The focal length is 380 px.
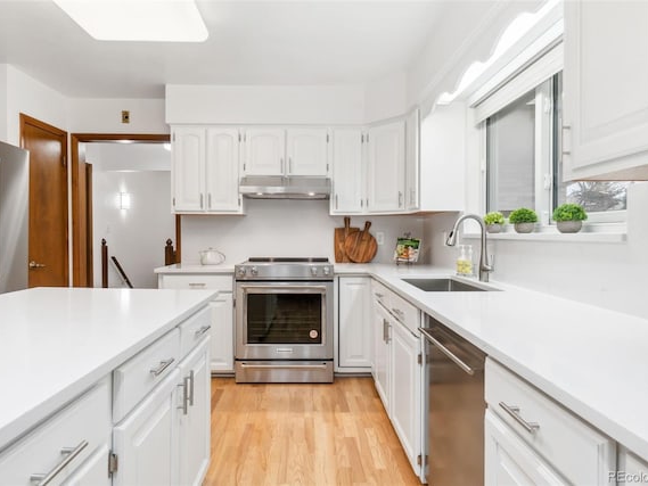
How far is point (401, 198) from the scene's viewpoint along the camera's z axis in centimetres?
312

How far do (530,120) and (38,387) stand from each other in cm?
242

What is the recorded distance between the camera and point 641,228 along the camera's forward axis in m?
1.25

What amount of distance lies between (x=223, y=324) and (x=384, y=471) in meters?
1.67

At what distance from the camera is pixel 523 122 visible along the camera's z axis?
7.29 feet

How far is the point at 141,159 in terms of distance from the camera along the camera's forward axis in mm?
6393

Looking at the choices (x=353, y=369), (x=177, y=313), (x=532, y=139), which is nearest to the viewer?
(x=177, y=313)

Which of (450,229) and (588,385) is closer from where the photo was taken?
(588,385)

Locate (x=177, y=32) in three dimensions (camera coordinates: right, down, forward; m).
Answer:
(-0.75, -1.07, 1.93)

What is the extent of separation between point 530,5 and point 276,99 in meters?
2.26

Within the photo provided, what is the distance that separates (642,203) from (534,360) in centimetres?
79

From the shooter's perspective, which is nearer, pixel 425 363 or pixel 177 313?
pixel 177 313

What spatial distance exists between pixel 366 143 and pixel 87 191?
139 inches

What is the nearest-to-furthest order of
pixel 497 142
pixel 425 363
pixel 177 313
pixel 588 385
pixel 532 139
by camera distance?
pixel 588 385, pixel 177 313, pixel 425 363, pixel 532 139, pixel 497 142

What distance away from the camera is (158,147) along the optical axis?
20.7 feet

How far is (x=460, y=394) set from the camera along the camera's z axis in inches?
50.9

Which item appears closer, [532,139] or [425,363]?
[425,363]

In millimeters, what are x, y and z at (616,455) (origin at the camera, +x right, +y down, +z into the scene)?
(481, 351, 638)

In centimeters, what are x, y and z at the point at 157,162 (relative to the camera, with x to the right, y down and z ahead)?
(-292, -142, 663)

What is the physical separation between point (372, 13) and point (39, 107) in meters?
2.93

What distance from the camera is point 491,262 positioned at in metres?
2.26

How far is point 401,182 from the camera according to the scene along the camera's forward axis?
3117 millimetres

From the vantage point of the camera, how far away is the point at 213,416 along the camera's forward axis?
2441 mm
